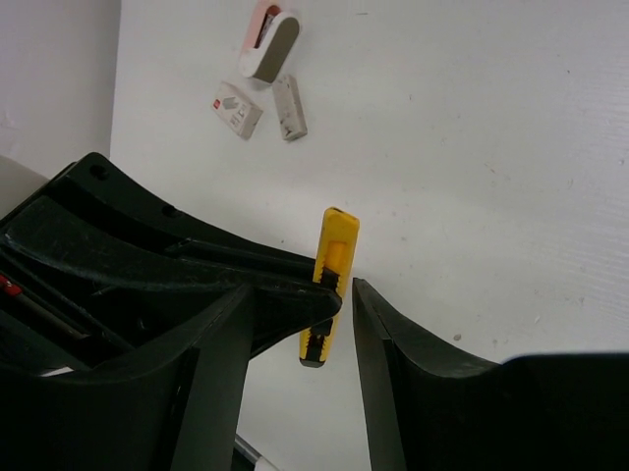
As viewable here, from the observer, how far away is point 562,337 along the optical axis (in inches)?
9.06

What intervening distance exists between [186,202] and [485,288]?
337 millimetres

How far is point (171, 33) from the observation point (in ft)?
1.48

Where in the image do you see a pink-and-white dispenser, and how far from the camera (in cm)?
(268, 41), 32.4 cm

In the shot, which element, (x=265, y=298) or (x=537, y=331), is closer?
(x=265, y=298)

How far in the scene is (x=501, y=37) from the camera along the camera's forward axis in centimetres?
24.0

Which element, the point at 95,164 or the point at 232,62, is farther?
the point at 232,62

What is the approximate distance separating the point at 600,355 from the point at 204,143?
0.43 metres

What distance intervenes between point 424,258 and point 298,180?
13.3cm

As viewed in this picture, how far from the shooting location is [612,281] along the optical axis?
21.4cm

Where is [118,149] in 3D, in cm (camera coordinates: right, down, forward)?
(-27.9, -12.5, 54.4)

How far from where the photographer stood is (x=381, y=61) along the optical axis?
0.954 ft

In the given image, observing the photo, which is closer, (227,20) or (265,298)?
(265,298)

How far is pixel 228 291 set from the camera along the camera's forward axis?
0.467 feet

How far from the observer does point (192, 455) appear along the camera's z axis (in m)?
0.08

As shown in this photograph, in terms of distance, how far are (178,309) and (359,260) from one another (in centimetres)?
18.3

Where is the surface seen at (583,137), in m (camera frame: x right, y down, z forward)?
(0.151, -0.057, 0.218)

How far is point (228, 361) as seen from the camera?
10.7cm
